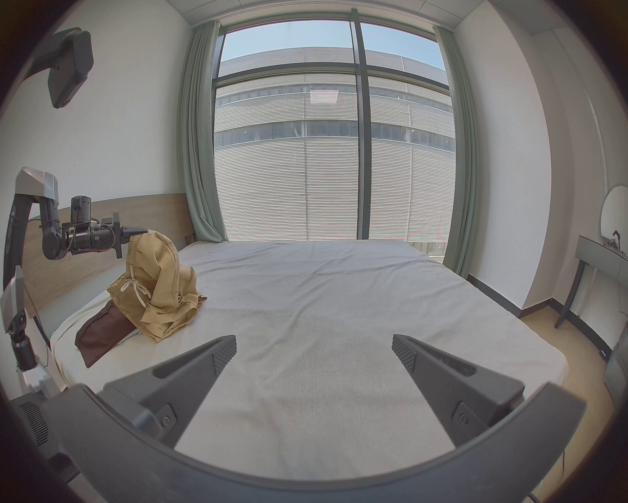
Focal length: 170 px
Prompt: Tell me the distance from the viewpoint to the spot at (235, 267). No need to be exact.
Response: Looks like 90 centimeters.

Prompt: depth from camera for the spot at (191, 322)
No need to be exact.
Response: Roughly 46 centimeters from the viewpoint.

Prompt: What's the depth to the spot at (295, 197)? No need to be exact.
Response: Somewhere near 149 centimeters.

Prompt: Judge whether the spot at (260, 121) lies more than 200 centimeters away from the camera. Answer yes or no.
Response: No

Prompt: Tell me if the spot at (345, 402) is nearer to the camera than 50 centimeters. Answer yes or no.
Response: Yes

